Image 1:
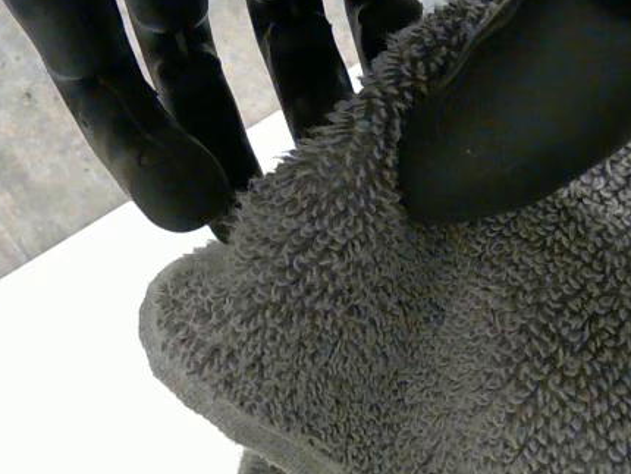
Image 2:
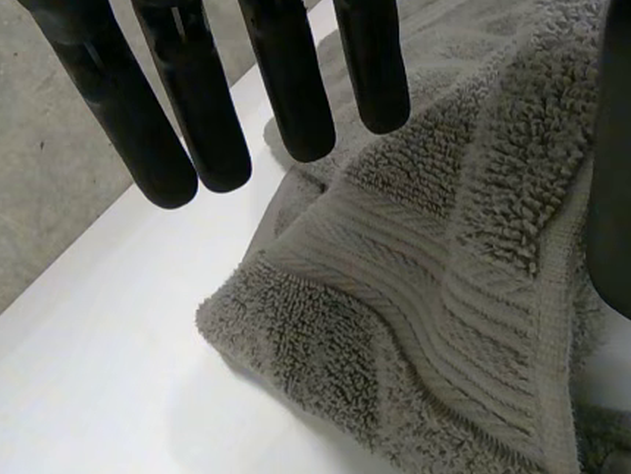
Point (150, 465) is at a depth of 0.273 meters.
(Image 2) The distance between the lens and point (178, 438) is 0.274 meters.
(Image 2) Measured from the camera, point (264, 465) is 0.223 meters away.
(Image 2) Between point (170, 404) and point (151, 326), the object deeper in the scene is point (151, 326).
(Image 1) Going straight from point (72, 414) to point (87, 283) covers 0.193 meters.
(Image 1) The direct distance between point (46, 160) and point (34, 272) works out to 0.135 meters.
